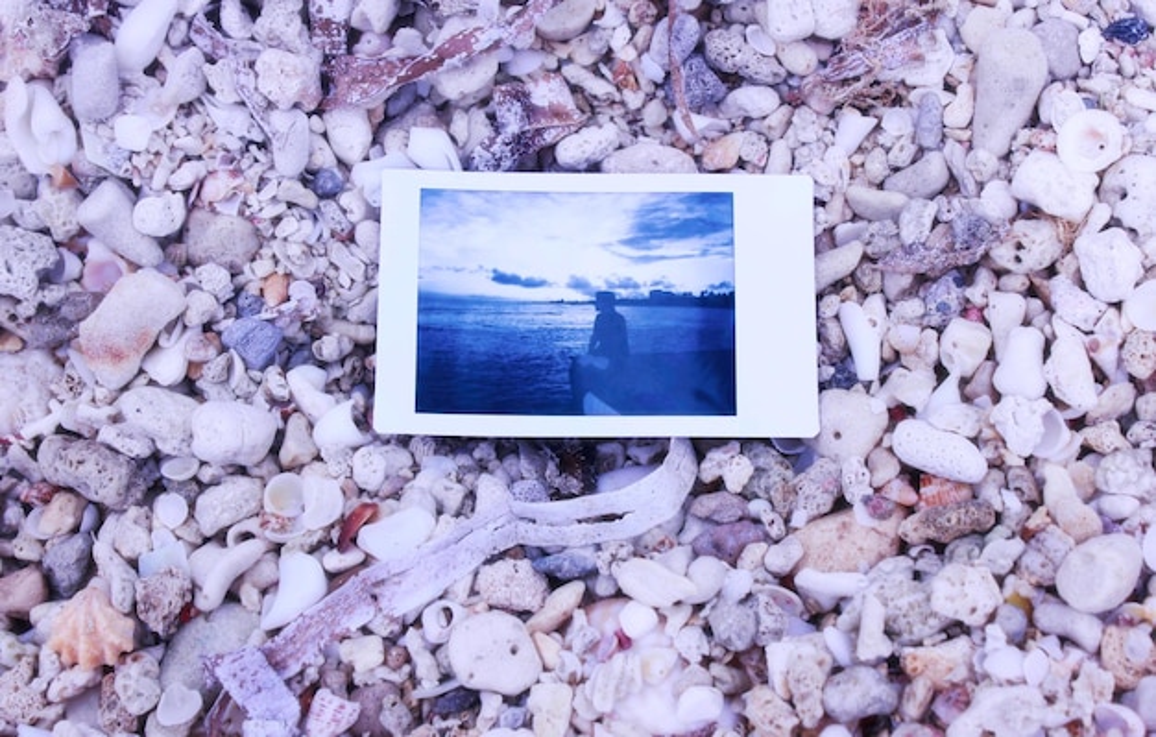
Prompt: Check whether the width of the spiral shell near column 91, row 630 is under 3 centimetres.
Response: Yes

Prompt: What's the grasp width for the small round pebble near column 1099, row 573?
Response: Around 1.3 centimetres

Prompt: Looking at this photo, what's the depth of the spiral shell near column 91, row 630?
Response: Around 32.6 centimetres

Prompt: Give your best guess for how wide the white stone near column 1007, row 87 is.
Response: Around 1.3 centimetres

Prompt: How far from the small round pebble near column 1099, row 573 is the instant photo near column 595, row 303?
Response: Around 11.1 centimetres

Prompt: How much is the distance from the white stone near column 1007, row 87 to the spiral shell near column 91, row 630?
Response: Around 21.0 centimetres

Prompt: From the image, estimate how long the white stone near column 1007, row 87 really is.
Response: Around 2.6 centimetres

